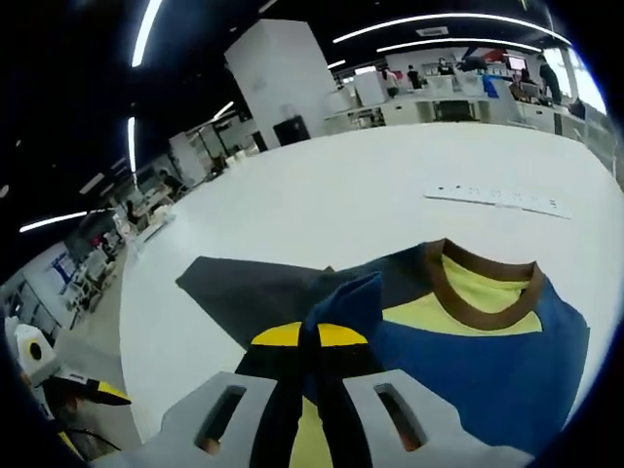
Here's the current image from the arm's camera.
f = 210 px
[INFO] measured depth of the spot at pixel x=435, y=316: 14.8 centimeters
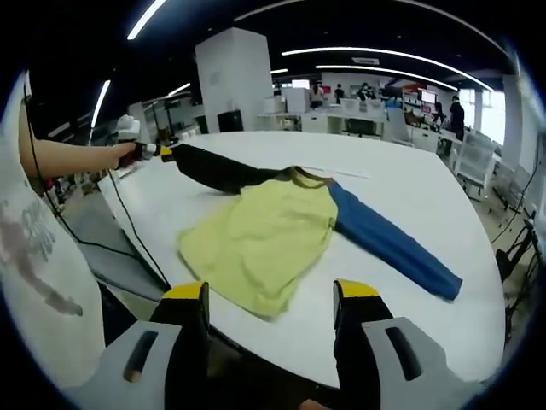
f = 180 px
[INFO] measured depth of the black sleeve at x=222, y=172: 50.9 centimeters
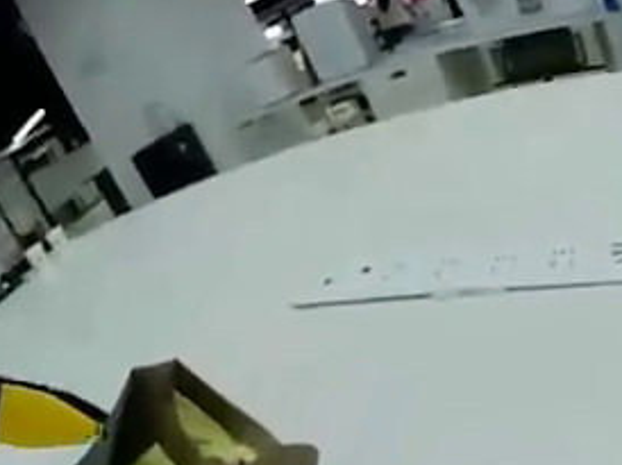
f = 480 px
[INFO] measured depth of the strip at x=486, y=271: 31.6 centimeters
